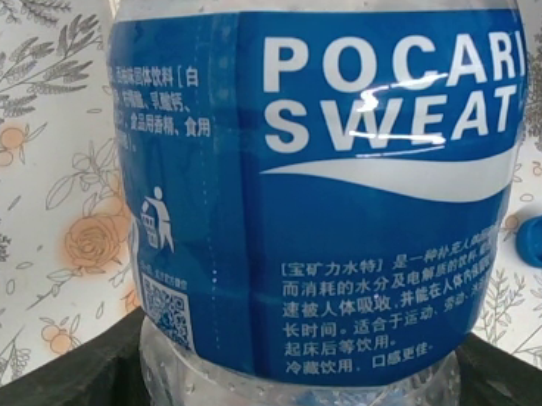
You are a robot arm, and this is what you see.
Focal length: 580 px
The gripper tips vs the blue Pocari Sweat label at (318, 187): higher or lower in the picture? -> Lower.
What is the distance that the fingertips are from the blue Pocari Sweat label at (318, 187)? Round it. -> Roughly 9 cm.
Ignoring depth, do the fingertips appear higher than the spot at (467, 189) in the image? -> No.
